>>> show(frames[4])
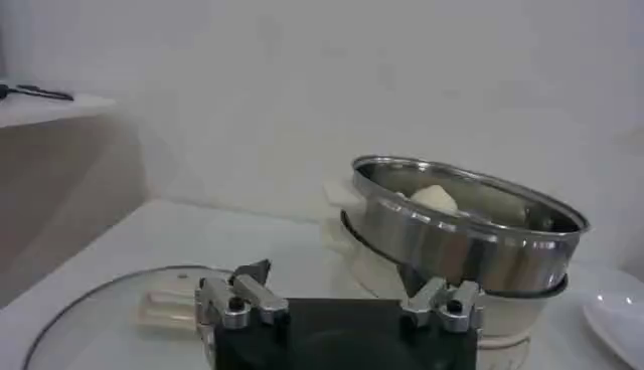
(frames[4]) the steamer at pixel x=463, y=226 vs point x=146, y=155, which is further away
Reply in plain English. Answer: I'd go with point x=146, y=155.
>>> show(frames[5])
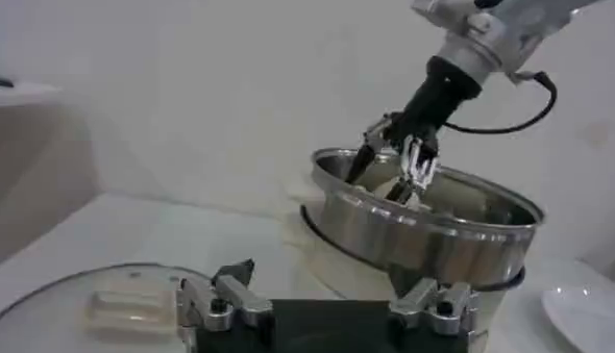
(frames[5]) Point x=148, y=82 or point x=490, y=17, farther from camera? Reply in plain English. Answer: point x=148, y=82
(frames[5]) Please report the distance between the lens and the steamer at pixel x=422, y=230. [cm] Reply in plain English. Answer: It's 32.0 centimeters away.
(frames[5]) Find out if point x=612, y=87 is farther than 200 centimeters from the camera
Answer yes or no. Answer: No
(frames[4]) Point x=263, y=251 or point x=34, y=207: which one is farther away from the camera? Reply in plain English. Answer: It would be point x=34, y=207.
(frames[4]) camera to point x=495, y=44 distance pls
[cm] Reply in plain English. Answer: Estimated at 65.3 centimeters.
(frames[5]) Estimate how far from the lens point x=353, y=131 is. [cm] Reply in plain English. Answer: That's 73.2 centimeters.
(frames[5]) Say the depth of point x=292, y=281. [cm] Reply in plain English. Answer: 56.3 centimeters, roughly.
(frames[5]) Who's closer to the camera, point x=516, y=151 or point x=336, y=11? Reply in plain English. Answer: That would be point x=336, y=11.
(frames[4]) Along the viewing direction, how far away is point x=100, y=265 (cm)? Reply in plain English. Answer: Close to 51.4 centimeters.
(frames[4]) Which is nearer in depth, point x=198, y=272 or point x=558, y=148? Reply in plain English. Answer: Going with point x=198, y=272.
